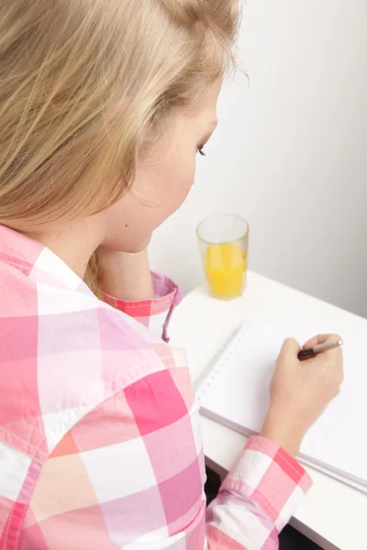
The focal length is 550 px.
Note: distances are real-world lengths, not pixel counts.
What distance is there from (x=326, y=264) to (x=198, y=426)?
1.10 meters

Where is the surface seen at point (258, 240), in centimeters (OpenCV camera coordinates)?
(17, -8, 127)

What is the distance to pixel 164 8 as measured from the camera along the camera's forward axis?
1.43ft

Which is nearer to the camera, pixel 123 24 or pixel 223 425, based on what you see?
pixel 123 24

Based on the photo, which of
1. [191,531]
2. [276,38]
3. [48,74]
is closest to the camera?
[48,74]

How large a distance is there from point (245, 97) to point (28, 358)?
0.79 m

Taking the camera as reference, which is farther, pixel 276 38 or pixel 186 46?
pixel 276 38

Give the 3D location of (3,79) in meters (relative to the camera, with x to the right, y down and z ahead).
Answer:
(-0.13, -0.15, 0.41)

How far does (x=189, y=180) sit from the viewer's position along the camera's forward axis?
57 cm

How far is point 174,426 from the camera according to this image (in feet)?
1.49

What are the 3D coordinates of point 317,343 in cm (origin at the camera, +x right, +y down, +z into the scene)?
(19, 10, 78)

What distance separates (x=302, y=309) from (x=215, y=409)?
263mm

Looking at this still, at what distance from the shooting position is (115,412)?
41 centimetres

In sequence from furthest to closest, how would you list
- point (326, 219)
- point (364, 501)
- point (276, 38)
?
point (326, 219)
point (276, 38)
point (364, 501)

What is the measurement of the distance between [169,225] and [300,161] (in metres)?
0.42

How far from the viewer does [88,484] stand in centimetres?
42

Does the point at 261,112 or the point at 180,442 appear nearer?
the point at 180,442

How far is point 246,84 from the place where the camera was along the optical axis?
40.7 inches

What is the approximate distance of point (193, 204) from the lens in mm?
1059

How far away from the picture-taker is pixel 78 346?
422 mm

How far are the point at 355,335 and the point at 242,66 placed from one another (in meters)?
0.47

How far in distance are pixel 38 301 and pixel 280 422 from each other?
36 cm

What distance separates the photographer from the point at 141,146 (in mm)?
481
